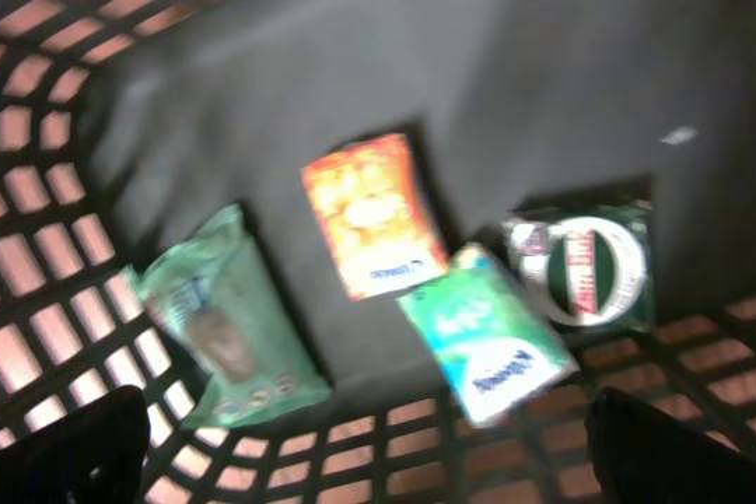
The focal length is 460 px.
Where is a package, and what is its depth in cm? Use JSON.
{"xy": [370, 209], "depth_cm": 22.2}
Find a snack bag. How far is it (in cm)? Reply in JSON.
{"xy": [501, 354], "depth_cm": 20.5}
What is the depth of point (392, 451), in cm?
22.9
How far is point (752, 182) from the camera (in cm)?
22.7
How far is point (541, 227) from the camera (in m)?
0.221
